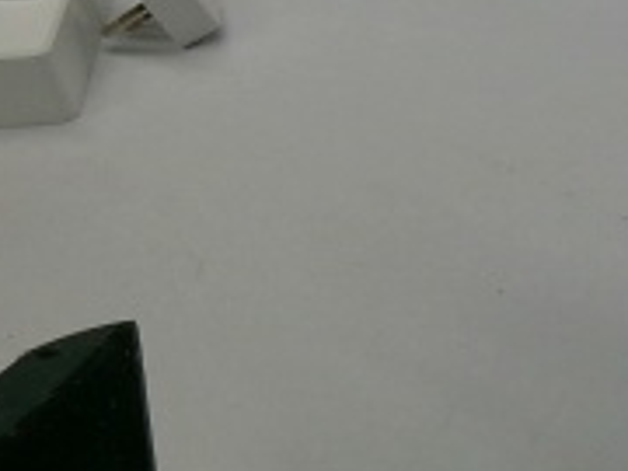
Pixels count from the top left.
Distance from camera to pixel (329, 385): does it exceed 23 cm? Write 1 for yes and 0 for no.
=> 0
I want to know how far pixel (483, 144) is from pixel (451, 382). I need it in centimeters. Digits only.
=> 8.8
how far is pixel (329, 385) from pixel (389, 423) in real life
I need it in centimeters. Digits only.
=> 1.7
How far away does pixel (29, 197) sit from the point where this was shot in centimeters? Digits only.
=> 23.1
